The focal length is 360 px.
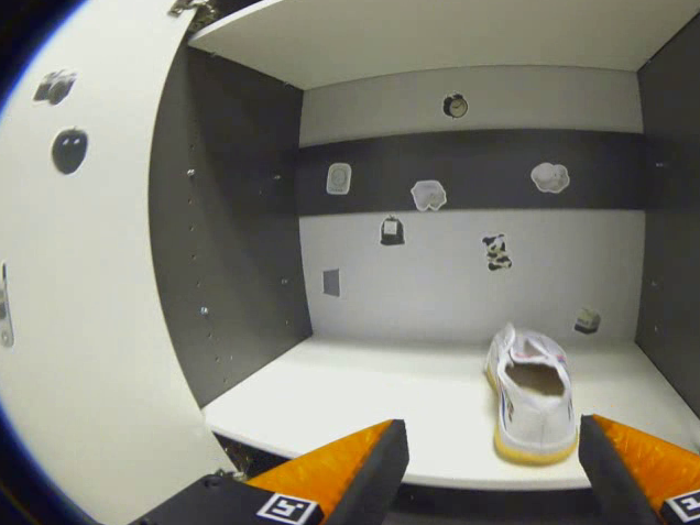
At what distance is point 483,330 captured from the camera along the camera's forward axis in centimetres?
43.9

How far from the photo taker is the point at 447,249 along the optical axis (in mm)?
444

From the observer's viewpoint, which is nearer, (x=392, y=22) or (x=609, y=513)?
(x=609, y=513)

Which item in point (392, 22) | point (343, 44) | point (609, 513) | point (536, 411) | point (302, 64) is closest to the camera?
point (609, 513)

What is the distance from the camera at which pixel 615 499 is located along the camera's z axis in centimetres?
5.9

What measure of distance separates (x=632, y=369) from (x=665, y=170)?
0.885ft

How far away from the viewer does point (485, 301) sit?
0.431m

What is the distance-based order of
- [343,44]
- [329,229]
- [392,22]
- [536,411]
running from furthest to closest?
[329,229], [343,44], [392,22], [536,411]

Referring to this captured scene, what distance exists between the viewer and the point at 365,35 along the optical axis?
12.98 inches

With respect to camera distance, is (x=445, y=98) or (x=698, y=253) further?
(x=445, y=98)

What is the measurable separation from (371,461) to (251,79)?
1.582 ft

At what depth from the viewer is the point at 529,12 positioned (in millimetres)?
231

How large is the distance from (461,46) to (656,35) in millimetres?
233

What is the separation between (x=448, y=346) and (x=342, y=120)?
0.396 m

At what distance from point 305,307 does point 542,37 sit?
0.530 m

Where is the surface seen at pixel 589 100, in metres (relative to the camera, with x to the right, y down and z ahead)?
(0.281, -0.247, 0.327)

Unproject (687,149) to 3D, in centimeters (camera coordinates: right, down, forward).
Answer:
(30.1, -13.2, 19.8)

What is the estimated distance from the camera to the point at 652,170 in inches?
11.29

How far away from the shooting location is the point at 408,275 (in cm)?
47.4

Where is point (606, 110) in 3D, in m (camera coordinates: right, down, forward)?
(0.303, -0.232, 0.318)

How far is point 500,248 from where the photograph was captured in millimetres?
412

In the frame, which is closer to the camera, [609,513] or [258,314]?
[609,513]

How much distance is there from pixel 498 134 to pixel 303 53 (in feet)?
0.939
